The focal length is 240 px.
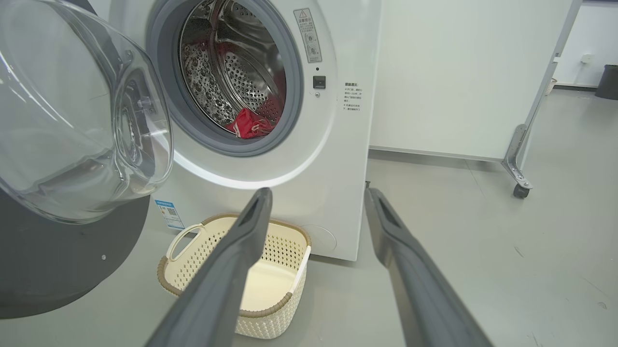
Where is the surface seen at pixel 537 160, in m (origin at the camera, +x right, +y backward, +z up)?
(1.042, -1.031, 0.143)

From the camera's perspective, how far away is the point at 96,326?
18.98 inches

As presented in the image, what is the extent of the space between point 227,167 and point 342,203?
0.268m

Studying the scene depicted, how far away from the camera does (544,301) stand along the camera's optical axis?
495 mm

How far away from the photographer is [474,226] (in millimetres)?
708

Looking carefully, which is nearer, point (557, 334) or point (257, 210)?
point (257, 210)

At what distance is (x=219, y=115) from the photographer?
28.49 inches

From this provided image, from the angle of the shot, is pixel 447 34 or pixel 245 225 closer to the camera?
pixel 245 225

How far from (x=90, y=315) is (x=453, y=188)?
1139 mm

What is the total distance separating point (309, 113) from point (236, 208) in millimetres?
293

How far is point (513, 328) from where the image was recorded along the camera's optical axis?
0.454 meters

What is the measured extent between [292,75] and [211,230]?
15.54 inches

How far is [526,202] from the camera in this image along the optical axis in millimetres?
789

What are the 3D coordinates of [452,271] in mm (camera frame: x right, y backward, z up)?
(359, -580, -197)

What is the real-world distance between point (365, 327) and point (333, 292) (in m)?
0.102

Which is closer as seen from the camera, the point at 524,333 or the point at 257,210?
the point at 257,210

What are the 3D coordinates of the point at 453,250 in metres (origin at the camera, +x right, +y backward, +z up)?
(0.394, -0.632, -0.160)

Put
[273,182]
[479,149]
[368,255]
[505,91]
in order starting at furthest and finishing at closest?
[479,149] > [505,91] > [368,255] > [273,182]

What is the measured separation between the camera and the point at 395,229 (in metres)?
0.094

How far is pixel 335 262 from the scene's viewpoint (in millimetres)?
618

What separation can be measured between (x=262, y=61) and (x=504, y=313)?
0.886 m

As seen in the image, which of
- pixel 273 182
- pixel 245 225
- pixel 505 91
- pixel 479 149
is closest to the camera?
pixel 245 225

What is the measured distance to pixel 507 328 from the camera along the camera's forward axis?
455 mm
